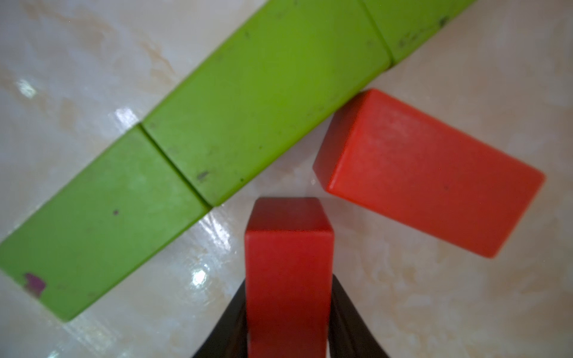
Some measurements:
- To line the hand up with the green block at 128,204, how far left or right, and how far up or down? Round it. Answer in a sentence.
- Shift 2 in to the left and 2 in up.
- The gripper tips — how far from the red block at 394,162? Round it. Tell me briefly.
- 3 in in a straight line.
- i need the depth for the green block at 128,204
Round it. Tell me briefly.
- 2 in or so.
